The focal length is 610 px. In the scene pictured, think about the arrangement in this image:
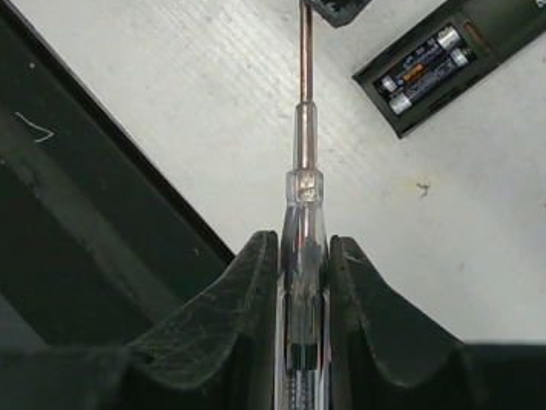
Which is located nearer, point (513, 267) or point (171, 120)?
point (513, 267)

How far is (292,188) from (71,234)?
0.266 meters

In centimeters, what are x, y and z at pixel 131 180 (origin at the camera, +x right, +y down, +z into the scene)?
(-8.1, -1.4, 35.2)

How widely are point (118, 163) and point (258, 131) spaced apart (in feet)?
0.284

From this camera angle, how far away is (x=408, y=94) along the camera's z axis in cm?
28.5

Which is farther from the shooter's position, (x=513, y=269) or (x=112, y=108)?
(x=112, y=108)

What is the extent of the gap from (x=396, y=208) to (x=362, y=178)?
0.023m

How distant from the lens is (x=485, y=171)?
0.969 feet

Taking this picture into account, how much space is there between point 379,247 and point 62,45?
210 millimetres

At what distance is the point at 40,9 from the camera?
0.341 m

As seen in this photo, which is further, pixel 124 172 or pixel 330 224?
pixel 124 172

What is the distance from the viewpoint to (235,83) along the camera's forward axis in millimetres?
320

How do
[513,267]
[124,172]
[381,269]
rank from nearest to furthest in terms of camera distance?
[513,267] < [381,269] < [124,172]

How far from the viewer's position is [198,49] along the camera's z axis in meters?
0.321

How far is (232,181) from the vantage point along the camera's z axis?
33.5 centimetres

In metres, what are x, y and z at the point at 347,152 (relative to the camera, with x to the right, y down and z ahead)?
(0.039, -0.027, 0.313)

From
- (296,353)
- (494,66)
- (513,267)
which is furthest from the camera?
(513,267)

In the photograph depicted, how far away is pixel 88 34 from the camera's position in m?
0.337

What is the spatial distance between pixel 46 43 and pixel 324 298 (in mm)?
277

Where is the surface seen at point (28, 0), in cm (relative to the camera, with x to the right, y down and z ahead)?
(-13.7, -11.5, 34.2)

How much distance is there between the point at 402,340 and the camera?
0.270 ft

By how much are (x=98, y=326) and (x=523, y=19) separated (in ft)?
0.972

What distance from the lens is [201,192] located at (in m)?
0.342
